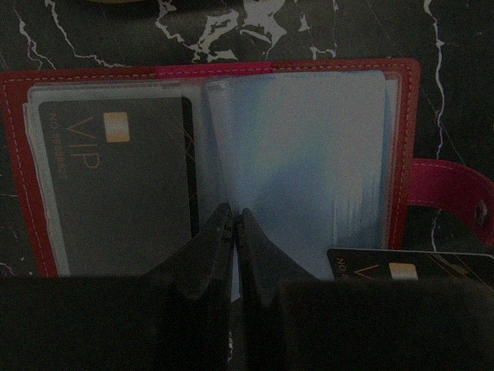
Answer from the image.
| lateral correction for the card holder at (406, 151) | Right |
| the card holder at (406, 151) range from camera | 15 centimeters |
